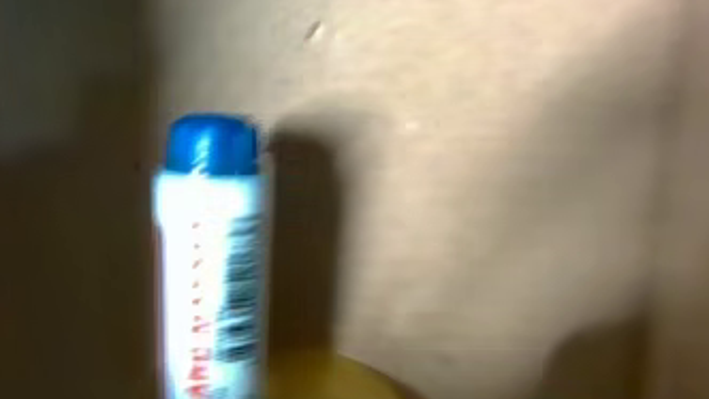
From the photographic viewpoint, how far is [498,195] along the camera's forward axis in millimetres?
130

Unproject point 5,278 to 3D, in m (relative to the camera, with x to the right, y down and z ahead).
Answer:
(-0.064, 0.015, 0.120)

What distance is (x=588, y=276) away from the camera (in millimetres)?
135

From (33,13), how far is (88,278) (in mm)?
48

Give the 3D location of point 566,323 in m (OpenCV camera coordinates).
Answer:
(0.040, 0.024, 0.137)

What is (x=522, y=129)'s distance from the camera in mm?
128

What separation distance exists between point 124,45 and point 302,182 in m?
0.039

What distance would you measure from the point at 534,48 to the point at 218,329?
74 mm

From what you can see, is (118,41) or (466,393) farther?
(466,393)

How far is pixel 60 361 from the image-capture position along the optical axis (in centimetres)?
12.4

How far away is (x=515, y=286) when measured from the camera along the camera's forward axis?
134 mm

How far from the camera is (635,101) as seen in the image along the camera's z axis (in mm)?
130

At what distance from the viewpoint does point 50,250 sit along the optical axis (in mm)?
120

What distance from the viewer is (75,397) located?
0.126 meters

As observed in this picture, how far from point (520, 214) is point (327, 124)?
3.9 cm

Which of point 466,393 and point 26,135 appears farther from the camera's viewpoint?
point 466,393

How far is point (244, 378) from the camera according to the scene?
0.092 m

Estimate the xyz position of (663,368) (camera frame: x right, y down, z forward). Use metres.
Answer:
(0.056, 0.031, 0.136)

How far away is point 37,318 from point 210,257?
0.056 meters

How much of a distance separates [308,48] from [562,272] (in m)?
0.063
